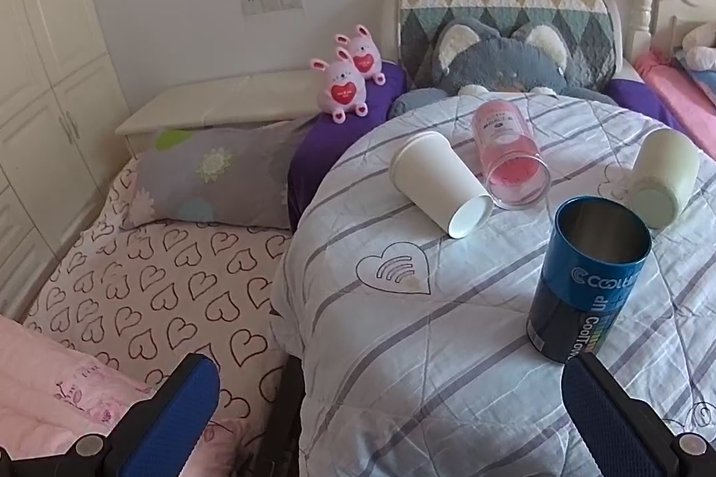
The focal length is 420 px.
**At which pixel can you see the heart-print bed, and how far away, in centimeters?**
(161, 286), 97.2 cm

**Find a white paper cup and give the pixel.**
(441, 184)

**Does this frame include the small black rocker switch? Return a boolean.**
False

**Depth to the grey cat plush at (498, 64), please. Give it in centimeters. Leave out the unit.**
100.4

